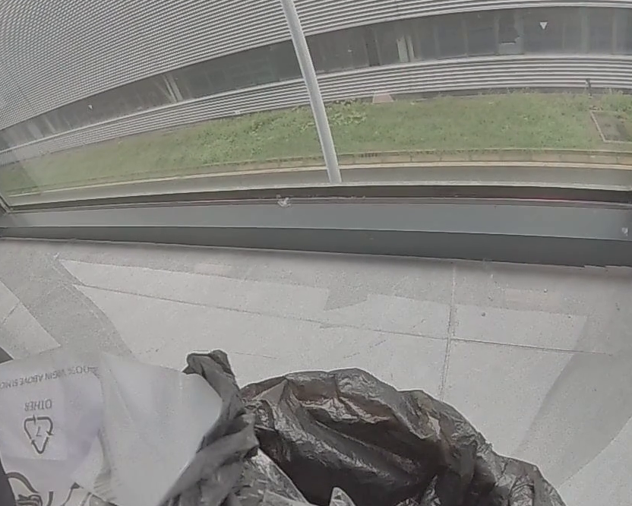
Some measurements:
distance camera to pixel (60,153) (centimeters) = 65
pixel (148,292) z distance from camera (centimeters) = 60
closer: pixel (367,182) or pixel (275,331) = pixel (275,331)
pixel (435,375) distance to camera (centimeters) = 44
